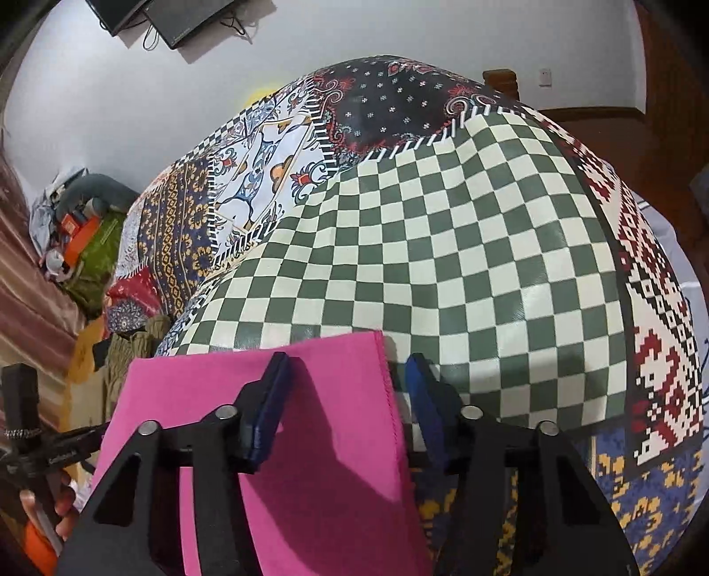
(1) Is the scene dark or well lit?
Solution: Fairly well lit.
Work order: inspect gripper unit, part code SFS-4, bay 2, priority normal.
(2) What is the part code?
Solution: SFS-4
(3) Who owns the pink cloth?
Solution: Can't tell from the photo.
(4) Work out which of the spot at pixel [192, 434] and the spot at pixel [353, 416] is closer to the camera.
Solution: Closer: the spot at pixel [192, 434]
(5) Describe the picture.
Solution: Black gripper jaws are over a pink cloth on a patterned patchwork cover, with a pale wall behind and a pile of items at the left.
